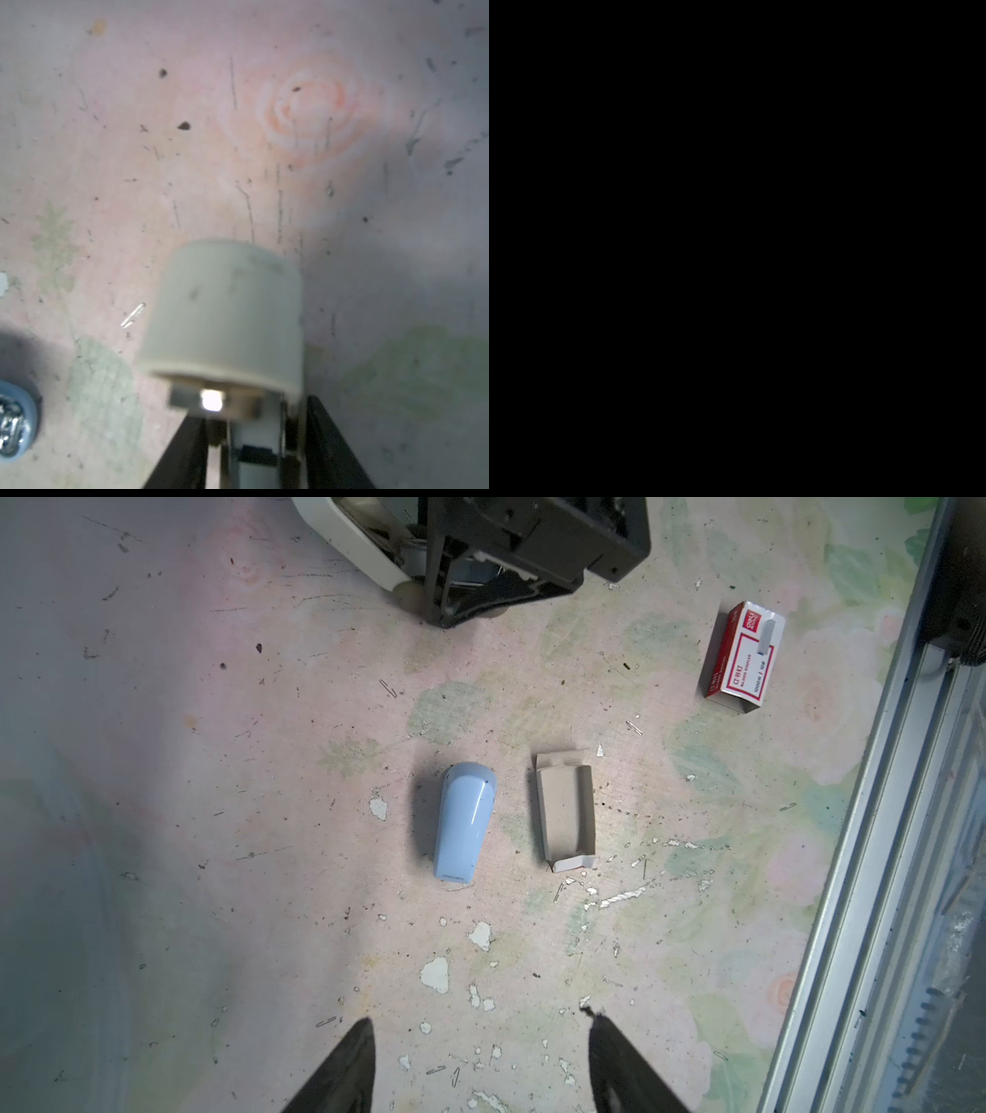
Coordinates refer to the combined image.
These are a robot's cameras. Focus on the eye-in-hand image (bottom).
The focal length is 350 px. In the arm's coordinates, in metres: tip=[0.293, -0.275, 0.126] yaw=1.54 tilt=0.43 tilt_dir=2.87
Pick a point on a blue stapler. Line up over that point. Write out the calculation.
Blue stapler: at (462, 822)
Spot straight below the gripper: (456, 913)
Error right in the image ≈ 0.001 m
Error up in the image ≈ 0.052 m
Image right, in the arm's axes = (cos(yaw), sin(yaw)) = (cos(1.54), sin(1.54)) = (0.031, 1.000)
Image up, in the arm's axes = (-sin(yaw), cos(yaw)) = (-1.000, 0.031)
Move = error right × image right + error up × image up = 0.001 × (0.031, 1.000) + 0.052 × (-1.000, 0.031) = (-0.052, 0.003) m
Goal = tip + move = (0.293, -0.275) + (-0.052, 0.003) = (0.241, -0.272) m
Distance to move = √((-0.052)² + 0.003²) = 0.052 m
Lined up to begin with (within 0.02 m)? 0.052 ≥ 0.02, so no
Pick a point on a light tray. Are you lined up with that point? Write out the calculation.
Light tray: at (573, 861)
Spot straight below the gripper: (456, 913)
Error right in the image ≈ 0.067 m
Error up in the image ≈ 0.030 m
Image right, in the arm's axes = (cos(yaw), sin(yaw)) = (cos(1.54), sin(1.54)) = (0.031, 1.000)
Image up, in the arm's axes = (-sin(yaw), cos(yaw)) = (-1.000, 0.031)
Move = error right × image right + error up × image up = 0.067 × (0.031, 1.000) + 0.030 × (-1.000, 0.031) = (-0.028, 0.068) m
Goal = tip + move = (0.293, -0.275) + (-0.028, 0.068) = (0.265, -0.207) m
Distance to move = √((-0.028)² + 0.068²) = 0.074 m
Lined up (within 0.02 m)? 0.074 ≥ 0.02, so no
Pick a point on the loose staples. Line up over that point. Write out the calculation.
Loose staples: at (388, 687)
Spot straight below the gripper: (456, 913)
Error right in the image ≈ -0.038 m
Error up in the image ≈ 0.122 m
Image right, in the arm's axes = (cos(yaw), sin(yaw)) = (cos(1.54), sin(1.54)) = (0.031, 1.000)
Image up, in the arm's axes = (-sin(yaw), cos(yaw)) = (-1.000, 0.031)
Move = error right × image right + error up × image up = -0.038 × (0.031, 1.000) + 0.122 × (-1.000, 0.031) = (-0.123, -0.034) m
Goal = tip + move = (0.293, -0.275) + (-0.123, -0.034) = (0.170, -0.309) m
Distance to move = √((-0.123)² + (-0.034)²) = 0.128 m
Lined up to begin with (within 0.02 m)? 0.128 ≥ 0.02, so no
